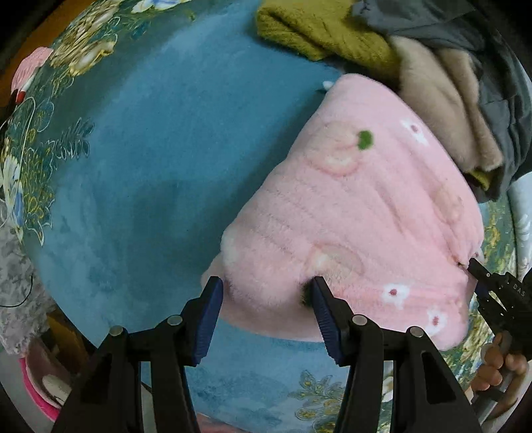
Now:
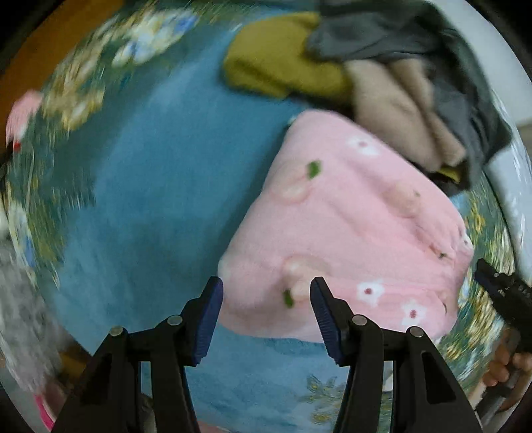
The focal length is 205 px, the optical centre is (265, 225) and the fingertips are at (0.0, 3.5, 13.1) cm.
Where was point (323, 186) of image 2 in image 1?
[373, 162]
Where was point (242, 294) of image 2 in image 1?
[253, 284]
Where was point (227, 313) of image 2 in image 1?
[230, 305]
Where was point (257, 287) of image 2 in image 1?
[273, 277]
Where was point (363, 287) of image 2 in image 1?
[389, 288]
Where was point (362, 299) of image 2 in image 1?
[387, 300]
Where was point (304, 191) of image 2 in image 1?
[352, 164]
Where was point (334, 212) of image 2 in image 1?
[381, 198]
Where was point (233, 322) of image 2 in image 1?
[236, 315]
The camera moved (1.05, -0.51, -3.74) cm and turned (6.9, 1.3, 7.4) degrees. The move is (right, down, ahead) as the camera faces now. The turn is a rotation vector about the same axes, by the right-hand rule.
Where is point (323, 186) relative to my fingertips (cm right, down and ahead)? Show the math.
Match in image 1: (373, 162)
Lens distortion: too large to triangulate
Depth ~ 15.6 cm
Right of the camera ~ 4.6 cm
Down from the camera ~ -3.2 cm
Offset = (right, down, depth) - fingertips = (4.6, -3.2, 15.6) - (0.0, 3.5, 13.1) = (4.6, -6.7, 2.5) cm
Between the fingers? no
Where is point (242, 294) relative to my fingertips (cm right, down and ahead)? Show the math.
Match in image 1: (253, 284)
Lens distortion: too large to triangulate
Depth ~ 14.5 cm
Right of the camera ~ -1.7 cm
Down from the camera ~ 5.1 cm
Offset = (right, down, depth) - fingertips = (-1.7, 5.1, 14.5) - (0.0, 3.5, 13.1) = (-1.7, 1.6, 1.4) cm
Between the fingers? no
